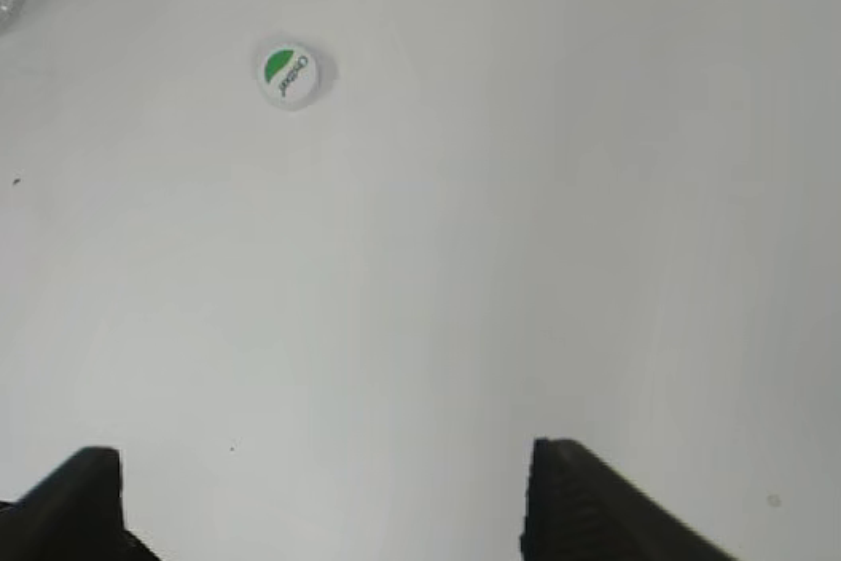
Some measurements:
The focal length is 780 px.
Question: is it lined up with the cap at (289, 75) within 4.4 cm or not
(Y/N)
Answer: Y

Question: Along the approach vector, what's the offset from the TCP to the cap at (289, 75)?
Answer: 31.6 cm

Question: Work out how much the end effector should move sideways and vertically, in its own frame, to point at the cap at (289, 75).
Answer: 1.3 cm left / 3.1 cm up

